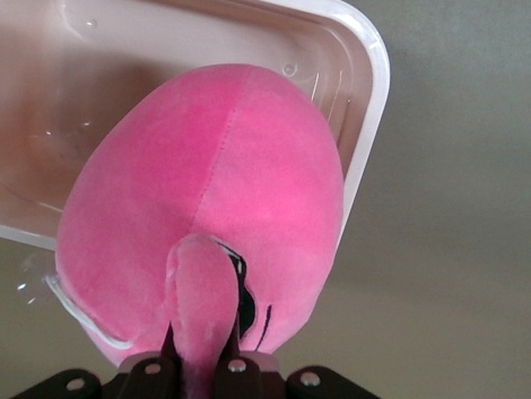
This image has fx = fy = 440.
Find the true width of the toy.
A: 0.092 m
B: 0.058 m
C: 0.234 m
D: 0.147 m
D

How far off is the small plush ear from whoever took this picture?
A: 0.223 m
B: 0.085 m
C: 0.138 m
C

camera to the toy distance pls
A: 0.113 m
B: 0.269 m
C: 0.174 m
C

